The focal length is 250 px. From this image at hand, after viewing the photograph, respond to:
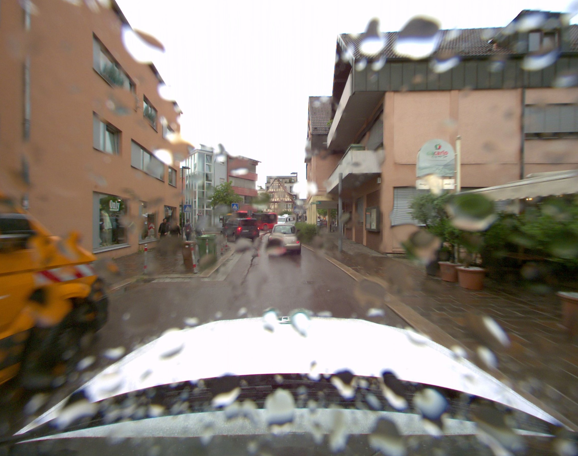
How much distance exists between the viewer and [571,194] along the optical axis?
3.57m

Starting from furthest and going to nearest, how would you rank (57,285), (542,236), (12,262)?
(542,236)
(57,285)
(12,262)

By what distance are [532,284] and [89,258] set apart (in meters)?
8.77

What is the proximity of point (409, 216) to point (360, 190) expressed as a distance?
8496mm

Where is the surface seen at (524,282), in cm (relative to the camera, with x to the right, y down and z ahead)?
(590, 134, 636)

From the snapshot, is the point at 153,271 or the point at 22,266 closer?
the point at 22,266

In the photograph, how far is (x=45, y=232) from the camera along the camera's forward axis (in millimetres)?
2344

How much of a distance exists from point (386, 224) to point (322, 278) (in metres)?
5.52

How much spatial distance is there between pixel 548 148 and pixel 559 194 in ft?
33.1

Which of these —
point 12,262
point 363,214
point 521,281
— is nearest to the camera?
point 12,262

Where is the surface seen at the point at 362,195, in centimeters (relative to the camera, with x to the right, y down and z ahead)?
(439, -192, 1478)

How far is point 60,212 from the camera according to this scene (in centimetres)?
241

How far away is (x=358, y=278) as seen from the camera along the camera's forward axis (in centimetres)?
657

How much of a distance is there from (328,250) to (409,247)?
371 cm

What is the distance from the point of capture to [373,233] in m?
12.8

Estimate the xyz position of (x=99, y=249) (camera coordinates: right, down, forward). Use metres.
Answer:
(-2.06, 0.23, 2.67)

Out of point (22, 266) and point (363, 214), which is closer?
point (22, 266)

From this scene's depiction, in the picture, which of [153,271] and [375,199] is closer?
[153,271]

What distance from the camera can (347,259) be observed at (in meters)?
9.93

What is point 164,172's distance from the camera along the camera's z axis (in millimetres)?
16520

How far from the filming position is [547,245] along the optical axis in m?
3.69

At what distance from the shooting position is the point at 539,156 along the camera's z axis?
10.8 meters

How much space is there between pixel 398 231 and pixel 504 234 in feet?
19.7
